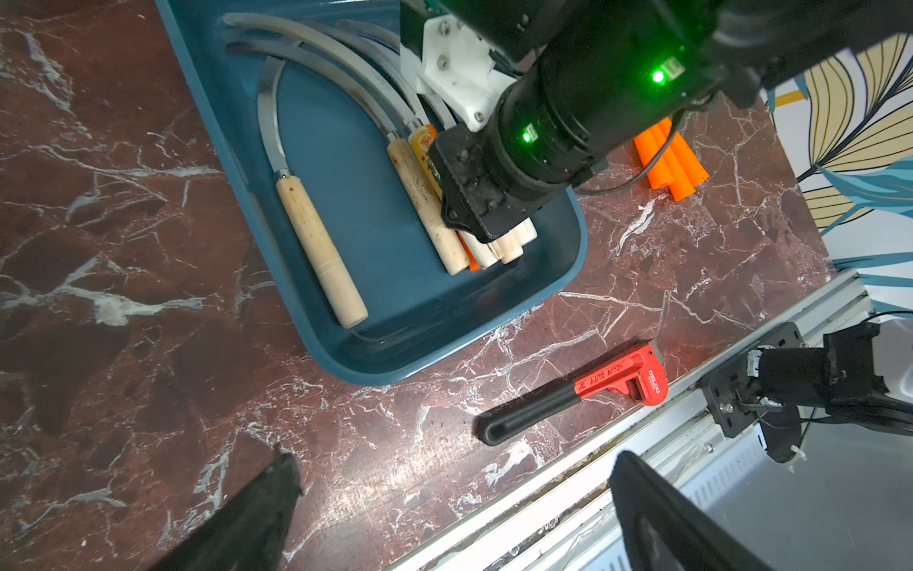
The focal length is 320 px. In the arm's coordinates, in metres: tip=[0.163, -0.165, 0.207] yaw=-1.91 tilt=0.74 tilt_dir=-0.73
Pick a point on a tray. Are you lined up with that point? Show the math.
Tray: pixel (411, 365)
Where the gripper would land, going straight down: (379, 393)
Gap right in the picture ~ 0.012 m
Gap up in the picture ~ 0.024 m
Picture right, in the arm's axes = (cos(yaw), sin(yaw)) = (cos(-1.91), sin(-1.91)) = (-0.333, -0.943)
Picture up, in the arm's axes = (-sin(yaw), cos(yaw)) = (0.943, -0.333)
Move = gap right * picture right + gap up * picture up = 0.012 * (-0.333, -0.943) + 0.024 * (0.943, -0.333) = (0.019, -0.019) m
New position = tip + move = (0.163, -0.165) + (0.019, -0.019) = (0.182, -0.184) m
Distance to move = sqrt(0.019**2 + (-0.019)**2) = 0.027 m
Lined up (within 0.02 m)? 0.027 >= 0.02, so no
